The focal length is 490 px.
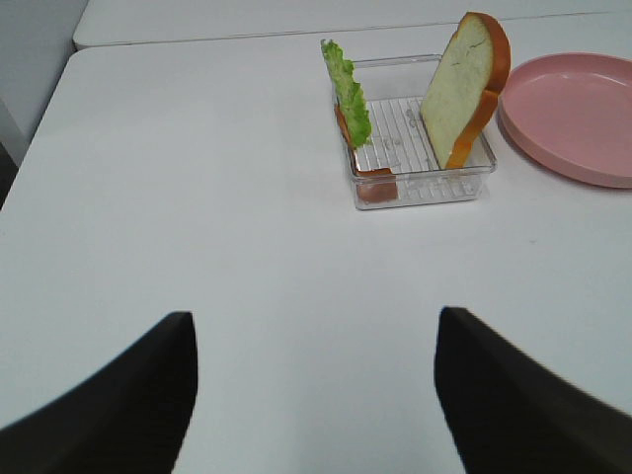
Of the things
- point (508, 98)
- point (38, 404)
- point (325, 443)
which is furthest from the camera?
point (508, 98)

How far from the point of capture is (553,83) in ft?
1.94

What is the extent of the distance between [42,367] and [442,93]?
438mm

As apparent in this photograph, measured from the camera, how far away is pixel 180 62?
2.137 feet

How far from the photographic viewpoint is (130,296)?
1.368ft

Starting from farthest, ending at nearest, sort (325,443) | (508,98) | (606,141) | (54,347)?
(508,98), (606,141), (54,347), (325,443)

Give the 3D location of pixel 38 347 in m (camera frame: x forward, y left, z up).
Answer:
(0.388, 0.218, -0.104)

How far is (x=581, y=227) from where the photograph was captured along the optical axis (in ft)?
1.50

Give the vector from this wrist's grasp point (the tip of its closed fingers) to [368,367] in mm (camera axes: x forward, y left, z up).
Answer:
(251, -42, -84)

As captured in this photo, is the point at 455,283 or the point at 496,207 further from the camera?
the point at 496,207

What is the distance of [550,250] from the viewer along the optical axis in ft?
1.45

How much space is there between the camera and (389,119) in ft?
1.86

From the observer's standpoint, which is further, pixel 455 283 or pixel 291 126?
pixel 291 126

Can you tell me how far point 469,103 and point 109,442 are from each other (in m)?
0.44

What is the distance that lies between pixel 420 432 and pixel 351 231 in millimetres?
184

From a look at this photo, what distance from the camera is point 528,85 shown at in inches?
23.02

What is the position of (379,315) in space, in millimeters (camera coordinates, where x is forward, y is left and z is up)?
(401, -54, -82)

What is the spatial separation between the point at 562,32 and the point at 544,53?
0.07m

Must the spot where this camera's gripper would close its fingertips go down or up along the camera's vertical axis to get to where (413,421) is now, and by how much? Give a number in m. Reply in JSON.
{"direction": "down", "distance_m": 0.113}

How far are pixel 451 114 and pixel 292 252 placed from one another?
209mm

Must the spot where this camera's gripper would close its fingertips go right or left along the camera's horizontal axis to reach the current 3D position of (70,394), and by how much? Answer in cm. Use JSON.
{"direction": "left", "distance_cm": 4.0}

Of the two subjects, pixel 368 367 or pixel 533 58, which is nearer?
pixel 368 367

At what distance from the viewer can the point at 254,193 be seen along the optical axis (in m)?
0.49

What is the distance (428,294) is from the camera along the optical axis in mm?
413

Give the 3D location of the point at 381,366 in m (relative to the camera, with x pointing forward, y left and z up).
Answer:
(0.372, -0.051, -0.115)

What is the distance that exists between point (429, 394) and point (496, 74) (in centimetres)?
26.8

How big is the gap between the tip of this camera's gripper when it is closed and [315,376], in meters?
0.26
